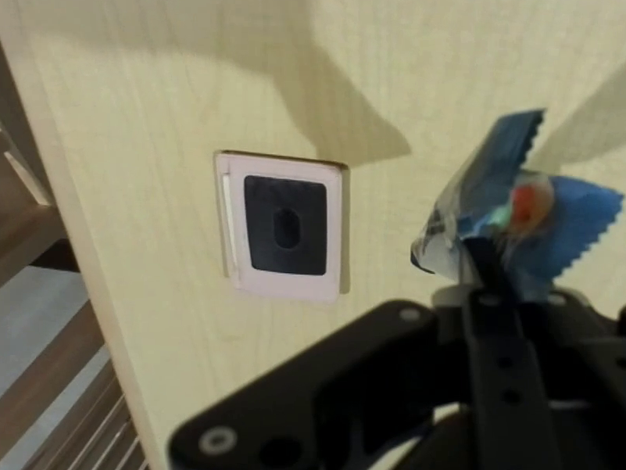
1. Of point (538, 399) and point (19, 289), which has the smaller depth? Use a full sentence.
Depth-wise, of point (538, 399) and point (19, 289), the nearer is point (538, 399).
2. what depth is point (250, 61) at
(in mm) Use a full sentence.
In this image, the depth of point (250, 61) is roughly 318 millimetres.
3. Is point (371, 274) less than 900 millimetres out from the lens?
yes
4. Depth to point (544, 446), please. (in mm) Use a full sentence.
The depth of point (544, 446) is 73 millimetres.
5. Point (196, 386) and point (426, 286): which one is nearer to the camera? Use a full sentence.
Looking at point (196, 386) and point (426, 286), the camera sits closer to point (426, 286).
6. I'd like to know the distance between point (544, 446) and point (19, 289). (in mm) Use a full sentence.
The straight-line distance between point (544, 446) and point (19, 289) is 790 millimetres.
